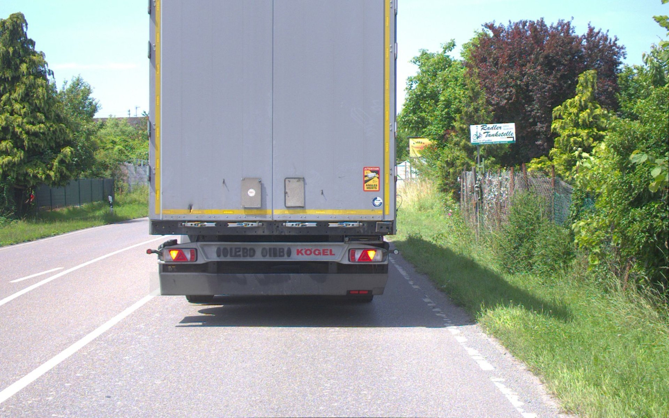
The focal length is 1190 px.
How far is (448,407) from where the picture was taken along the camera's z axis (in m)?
8.18

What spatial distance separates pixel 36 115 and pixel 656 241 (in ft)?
112

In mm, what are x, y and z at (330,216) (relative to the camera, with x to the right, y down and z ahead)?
(-20, 122, 12078)

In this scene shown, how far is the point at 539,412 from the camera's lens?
8043 mm

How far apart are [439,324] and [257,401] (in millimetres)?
4755

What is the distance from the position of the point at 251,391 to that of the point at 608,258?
7.03 meters

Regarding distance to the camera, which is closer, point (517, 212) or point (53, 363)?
point (53, 363)

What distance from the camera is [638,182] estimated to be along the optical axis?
11971 mm

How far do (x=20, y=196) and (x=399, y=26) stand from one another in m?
32.2

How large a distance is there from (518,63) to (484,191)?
15.9m

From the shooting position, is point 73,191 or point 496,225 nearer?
point 496,225

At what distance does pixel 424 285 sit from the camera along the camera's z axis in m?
18.0

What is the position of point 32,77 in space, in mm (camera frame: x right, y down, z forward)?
(-10907, -4611, 43426)

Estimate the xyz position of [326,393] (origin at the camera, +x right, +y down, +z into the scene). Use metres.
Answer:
(-0.04, 1.37, 8.72)

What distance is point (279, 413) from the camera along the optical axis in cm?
800

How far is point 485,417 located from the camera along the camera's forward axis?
788cm

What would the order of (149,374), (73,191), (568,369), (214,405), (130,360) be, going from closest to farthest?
1. (214,405)
2. (568,369)
3. (149,374)
4. (130,360)
5. (73,191)

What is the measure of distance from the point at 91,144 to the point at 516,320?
34051 millimetres

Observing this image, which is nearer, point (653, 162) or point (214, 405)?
point (214, 405)

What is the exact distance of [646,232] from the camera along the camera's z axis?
11820mm

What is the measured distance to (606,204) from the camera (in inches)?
574

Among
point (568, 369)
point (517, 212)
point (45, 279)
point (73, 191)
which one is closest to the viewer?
point (568, 369)

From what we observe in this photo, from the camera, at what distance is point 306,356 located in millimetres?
10476
